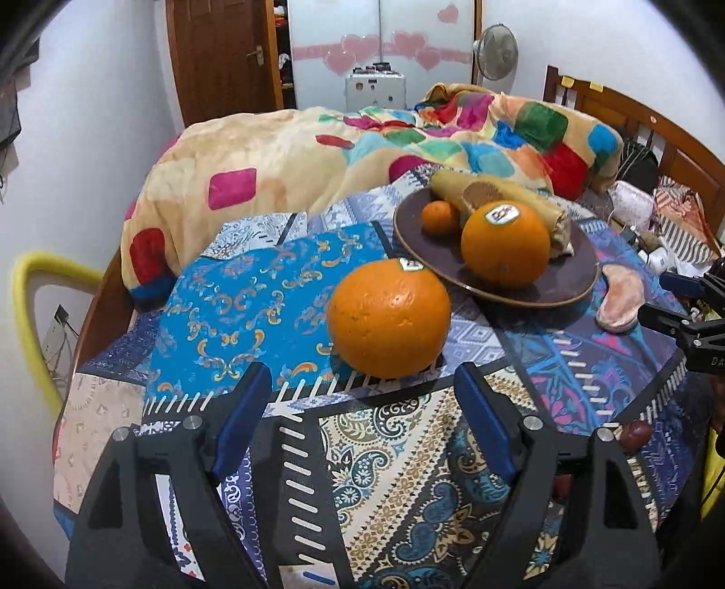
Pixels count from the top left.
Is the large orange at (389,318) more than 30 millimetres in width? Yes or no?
yes
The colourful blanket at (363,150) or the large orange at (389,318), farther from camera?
colourful blanket
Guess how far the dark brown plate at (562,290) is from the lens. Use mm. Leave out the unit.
171
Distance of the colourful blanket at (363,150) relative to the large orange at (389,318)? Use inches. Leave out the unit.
15.9
